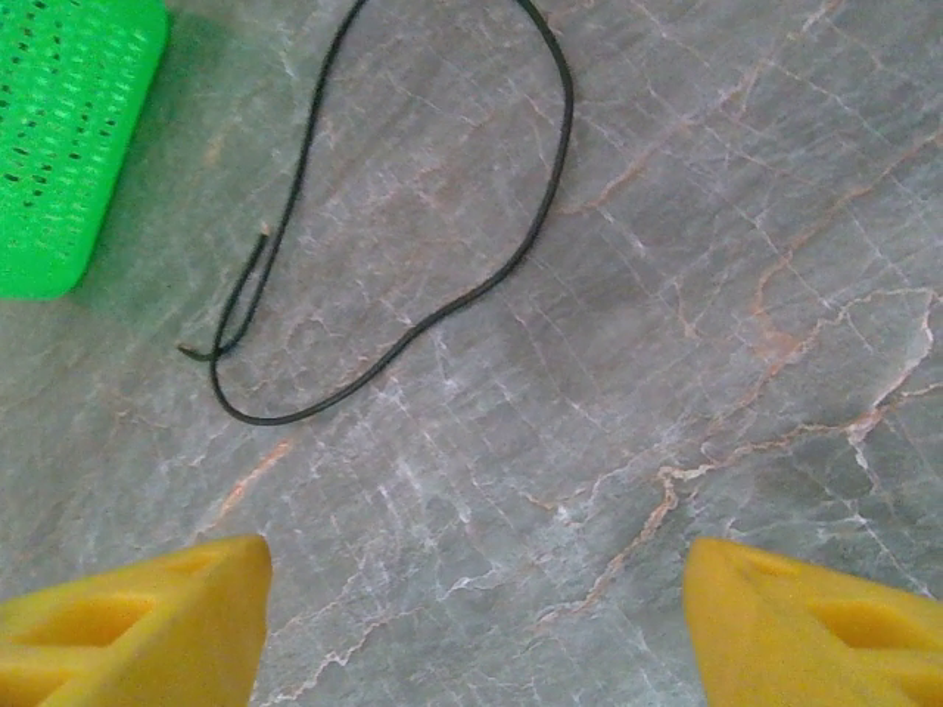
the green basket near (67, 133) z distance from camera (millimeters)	304
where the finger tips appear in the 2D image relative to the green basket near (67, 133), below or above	below
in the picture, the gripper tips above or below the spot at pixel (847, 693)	above
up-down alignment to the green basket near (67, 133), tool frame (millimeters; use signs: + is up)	43
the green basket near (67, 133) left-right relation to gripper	left
